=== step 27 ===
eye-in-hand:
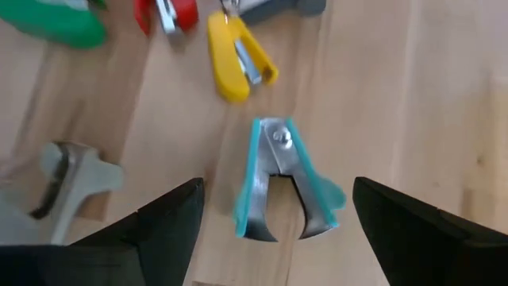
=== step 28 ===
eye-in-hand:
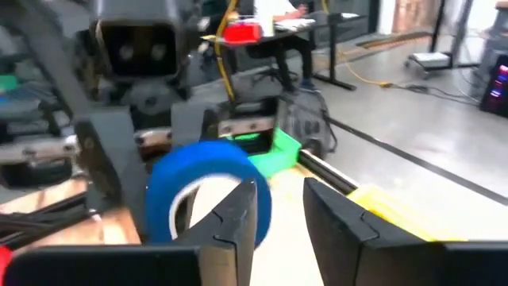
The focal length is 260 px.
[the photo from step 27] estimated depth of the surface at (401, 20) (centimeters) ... 14.9
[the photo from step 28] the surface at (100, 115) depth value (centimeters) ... 14.1
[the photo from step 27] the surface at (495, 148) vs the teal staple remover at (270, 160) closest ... teal staple remover at (270, 160)
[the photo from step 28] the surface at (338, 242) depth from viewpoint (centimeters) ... 7.0
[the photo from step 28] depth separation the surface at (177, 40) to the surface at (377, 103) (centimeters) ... 257.8
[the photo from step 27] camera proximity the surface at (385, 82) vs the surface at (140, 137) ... surface at (140, 137)
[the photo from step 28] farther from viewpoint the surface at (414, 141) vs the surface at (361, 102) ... surface at (361, 102)
